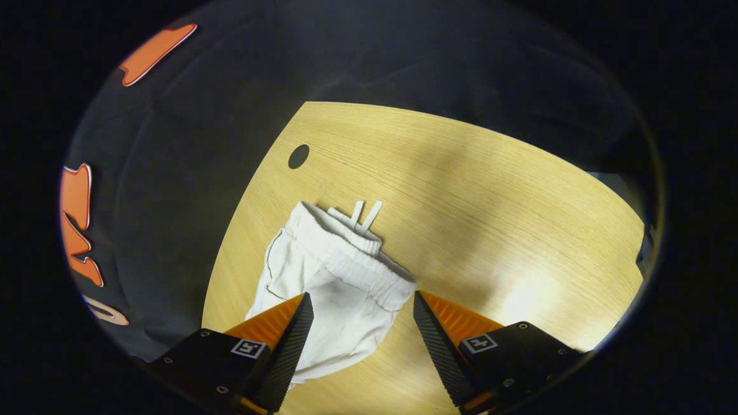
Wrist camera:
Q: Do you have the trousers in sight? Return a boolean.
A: true
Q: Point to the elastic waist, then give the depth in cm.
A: (356, 256), 19 centimetres
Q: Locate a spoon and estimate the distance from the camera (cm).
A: spoon not visible
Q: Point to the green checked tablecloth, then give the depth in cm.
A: not visible
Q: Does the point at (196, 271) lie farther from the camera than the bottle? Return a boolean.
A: not in the image
